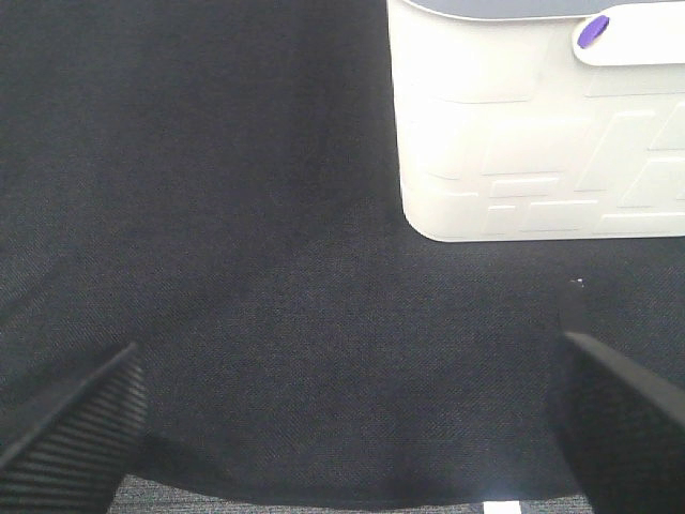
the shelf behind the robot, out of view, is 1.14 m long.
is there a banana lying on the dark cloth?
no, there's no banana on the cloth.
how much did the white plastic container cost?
can't tell from the photo
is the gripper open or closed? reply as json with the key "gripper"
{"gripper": "open"}
How far is the point at [481, 388] from the white basket at [536, 139], in cm?
15
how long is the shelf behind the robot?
the shelf behind the robot is 1.14 m long.
Could you estimate how far the point at [660, 87] is from the camera, in cm?
24
Is the white basket at [536, 139] less than 40 cm from the camera?
yes
